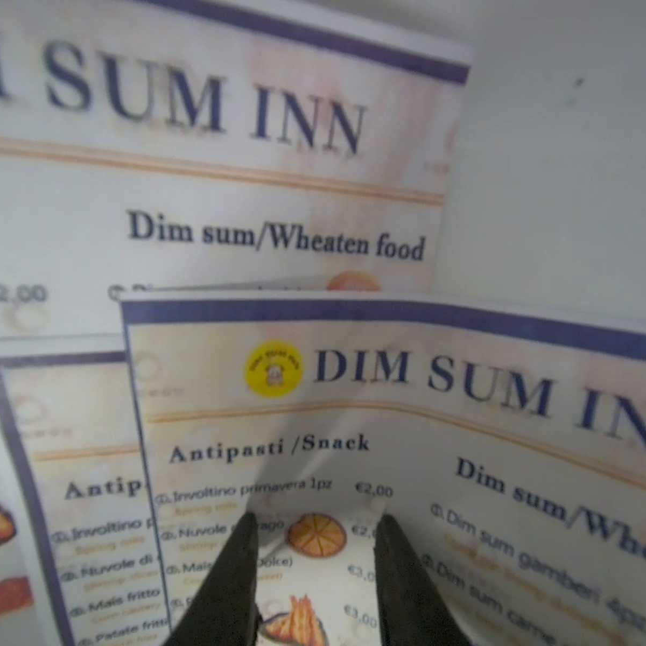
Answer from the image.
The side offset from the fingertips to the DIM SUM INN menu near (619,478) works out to 5.2 cm to the right.
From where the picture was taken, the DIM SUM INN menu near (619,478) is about 6.6 cm away.
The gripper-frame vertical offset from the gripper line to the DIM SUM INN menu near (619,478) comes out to 3.5 cm up.
